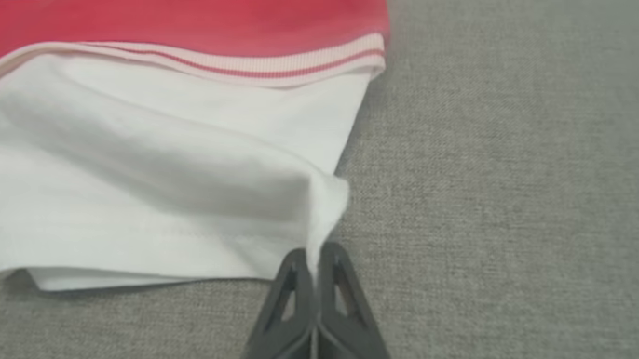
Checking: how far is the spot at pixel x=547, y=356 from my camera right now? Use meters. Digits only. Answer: 0.108
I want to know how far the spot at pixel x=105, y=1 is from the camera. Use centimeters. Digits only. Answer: 18.0
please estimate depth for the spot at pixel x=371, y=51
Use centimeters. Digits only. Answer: 14.3
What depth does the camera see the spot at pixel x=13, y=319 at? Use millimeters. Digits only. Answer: 118
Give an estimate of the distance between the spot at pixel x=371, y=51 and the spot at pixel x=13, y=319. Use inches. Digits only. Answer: 5.0
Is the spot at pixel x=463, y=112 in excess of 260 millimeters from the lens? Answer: Nope.
